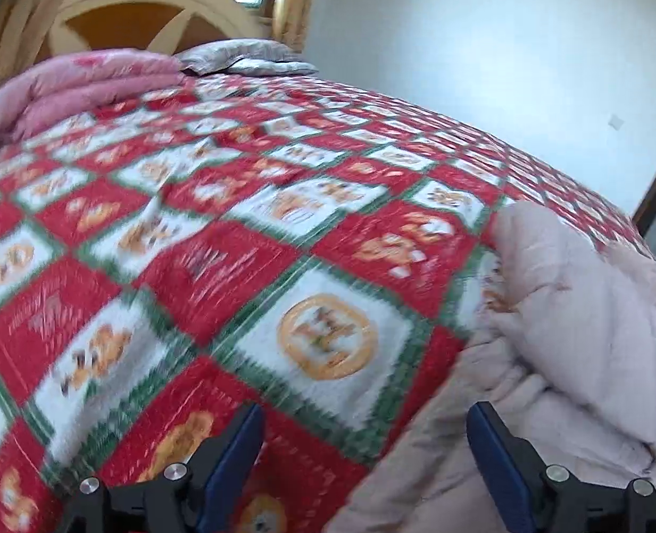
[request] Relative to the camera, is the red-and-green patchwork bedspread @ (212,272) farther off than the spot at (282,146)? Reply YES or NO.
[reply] NO
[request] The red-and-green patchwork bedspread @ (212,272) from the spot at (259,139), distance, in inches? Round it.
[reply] Approximately 12 inches.
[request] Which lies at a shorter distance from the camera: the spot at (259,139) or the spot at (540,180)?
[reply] That would be the spot at (259,139).
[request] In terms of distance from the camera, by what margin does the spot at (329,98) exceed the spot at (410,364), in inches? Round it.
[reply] 25 inches, approximately.
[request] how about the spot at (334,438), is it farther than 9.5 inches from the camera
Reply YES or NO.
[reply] NO
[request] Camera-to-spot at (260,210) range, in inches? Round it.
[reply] 10 inches, roughly.
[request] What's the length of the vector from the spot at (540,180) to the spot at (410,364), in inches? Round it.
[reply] Around 29 inches, point to point.
